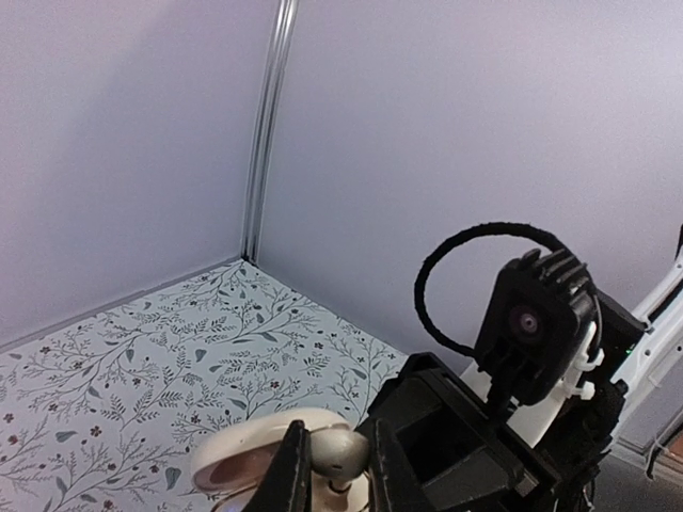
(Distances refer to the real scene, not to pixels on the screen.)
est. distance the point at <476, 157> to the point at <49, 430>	761 mm
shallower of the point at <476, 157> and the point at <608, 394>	the point at <608, 394>
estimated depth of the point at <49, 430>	336 mm
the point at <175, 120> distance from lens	593 mm
